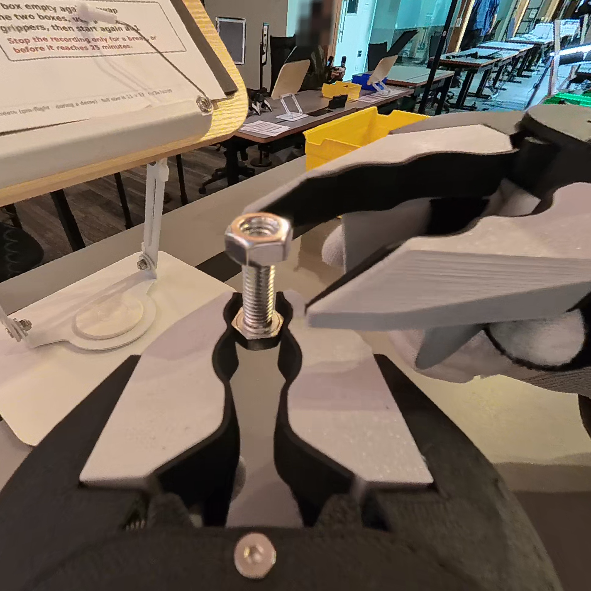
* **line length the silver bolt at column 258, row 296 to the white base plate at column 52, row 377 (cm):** 25
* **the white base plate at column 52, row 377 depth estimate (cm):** 25
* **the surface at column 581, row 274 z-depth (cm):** 8
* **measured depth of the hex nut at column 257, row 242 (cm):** 9
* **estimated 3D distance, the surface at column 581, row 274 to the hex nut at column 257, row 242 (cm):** 7
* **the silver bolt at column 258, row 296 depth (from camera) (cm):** 10
